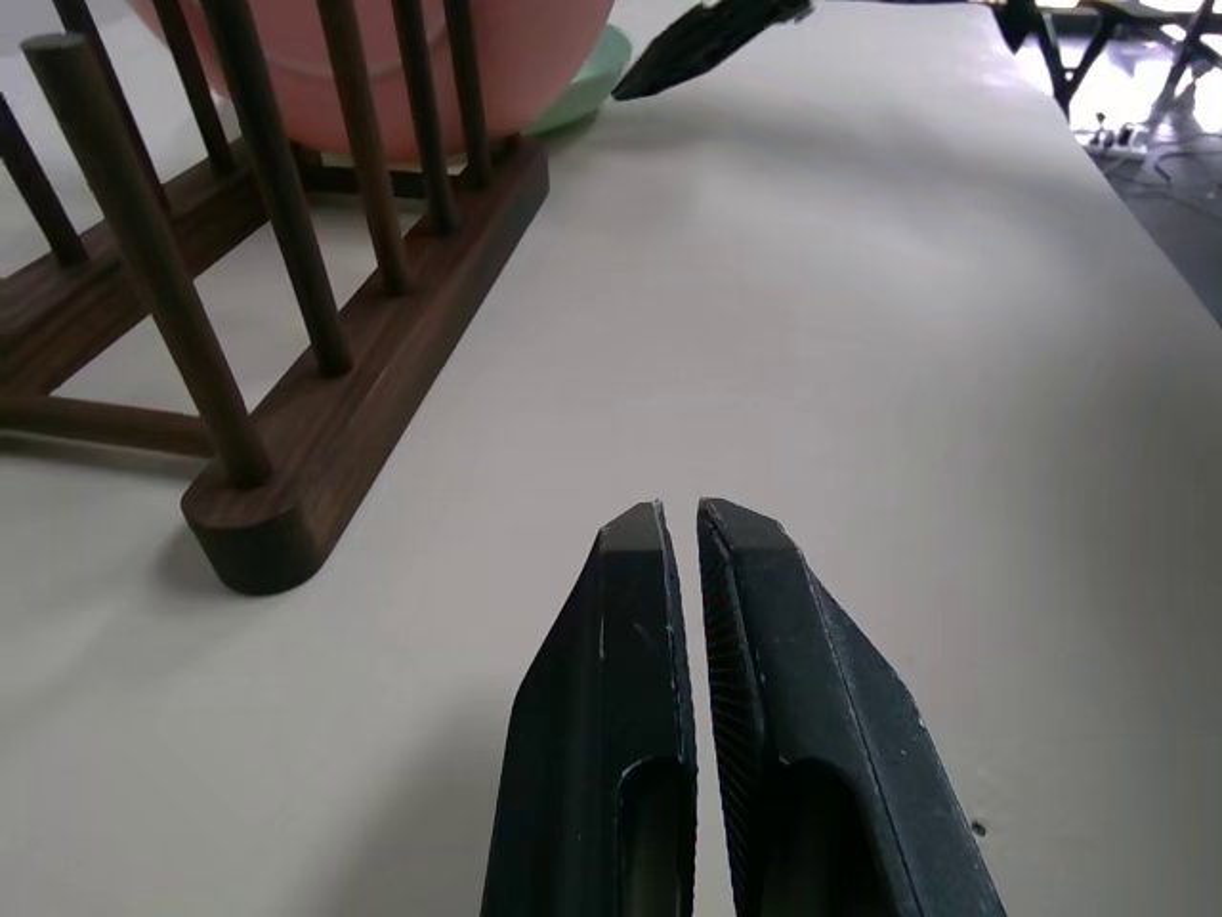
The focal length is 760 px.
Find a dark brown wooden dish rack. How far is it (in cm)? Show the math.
Location: (270, 507)
Edges: (273, 100), (273, 591)
Size in pixels = 591 - 100 = 491 px
True size ≈ 9.5 cm
Depth = focal length * true size / size in pixels = 760 * 9.5 / 491 = 14.7 cm
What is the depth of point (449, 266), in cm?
21.8
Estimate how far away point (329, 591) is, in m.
0.151
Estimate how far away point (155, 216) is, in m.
0.116
